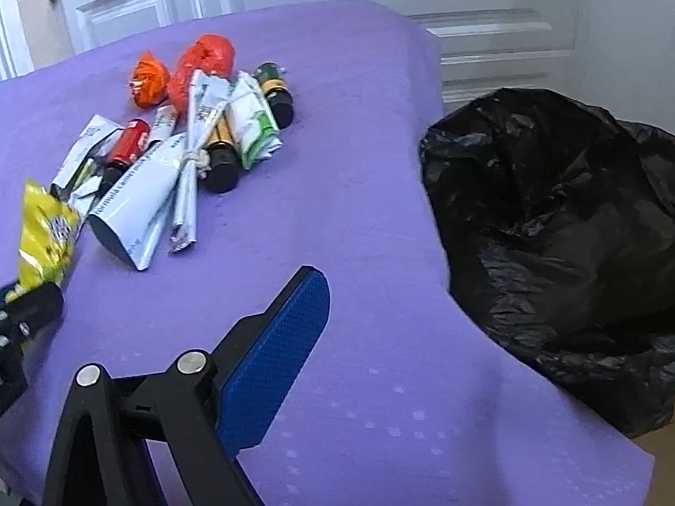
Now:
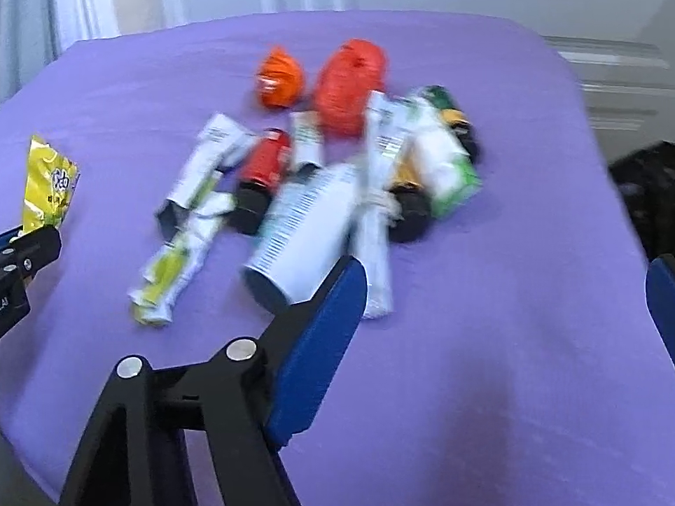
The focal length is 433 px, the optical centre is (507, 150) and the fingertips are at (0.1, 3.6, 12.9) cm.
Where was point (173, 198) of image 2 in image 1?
[55, 181]
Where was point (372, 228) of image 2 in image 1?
[185, 179]
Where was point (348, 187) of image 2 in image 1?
[175, 151]
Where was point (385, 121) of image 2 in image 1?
[204, 93]
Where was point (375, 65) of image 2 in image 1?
[221, 54]
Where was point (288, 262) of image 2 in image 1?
[121, 212]
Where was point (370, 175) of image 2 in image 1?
[190, 138]
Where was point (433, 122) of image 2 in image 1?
[247, 89]
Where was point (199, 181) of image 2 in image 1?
[76, 167]
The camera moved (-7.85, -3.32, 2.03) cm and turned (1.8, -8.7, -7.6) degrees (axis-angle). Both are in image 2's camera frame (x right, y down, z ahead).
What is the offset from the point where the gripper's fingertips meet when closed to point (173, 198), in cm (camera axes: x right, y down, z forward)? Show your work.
In image 1: (55, 181)
Lens distortion: too large to triangulate
Depth by eye ~ 16.5 cm
Right of the camera ~ -16.5 cm
Down from the camera ~ 2.4 cm
Offset = (right, down, depth) - fingertips = (-16.5, 2.4, 16.5) - (0.1, 3.6, 12.9) = (-16.6, -1.2, 3.6) cm
Would closing now pinch that exact spot? no
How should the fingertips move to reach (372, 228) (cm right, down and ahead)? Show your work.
In image 1: (185, 179)
Lens distortion: too large to triangulate
Depth by eye ~ 18.1 cm
Right of the camera ~ -5.9 cm
Down from the camera ~ 3.4 cm
Offset = (right, down, depth) - fingertips = (-5.9, 3.4, 18.1) - (0.1, 3.6, 12.9) = (-6.0, -0.2, 5.2) cm
Would closing now pinch that exact spot? no
